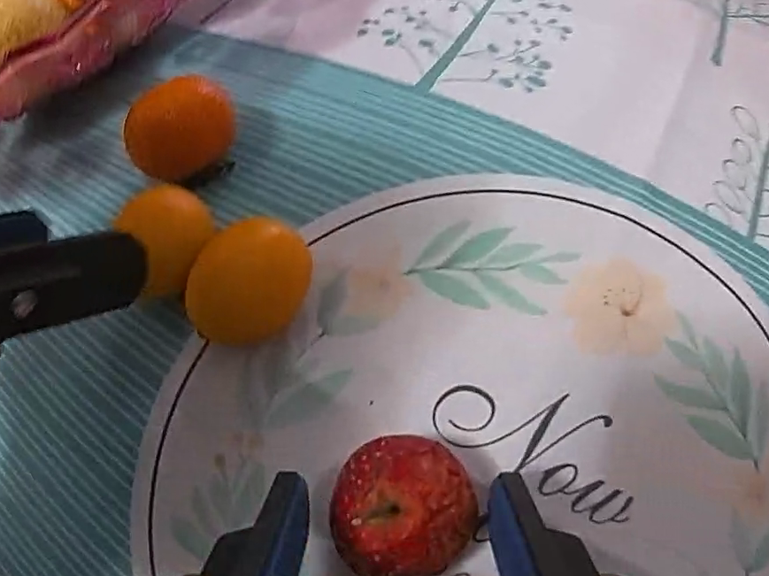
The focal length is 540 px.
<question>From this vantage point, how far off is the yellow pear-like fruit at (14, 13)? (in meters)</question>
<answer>0.144 meters</answer>
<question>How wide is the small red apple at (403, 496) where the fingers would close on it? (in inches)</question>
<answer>1.2 inches</answer>
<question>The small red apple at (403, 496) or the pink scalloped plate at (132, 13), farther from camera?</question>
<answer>The pink scalloped plate</answer>
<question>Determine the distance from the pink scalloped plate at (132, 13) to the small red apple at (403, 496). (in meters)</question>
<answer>0.180 meters</answer>
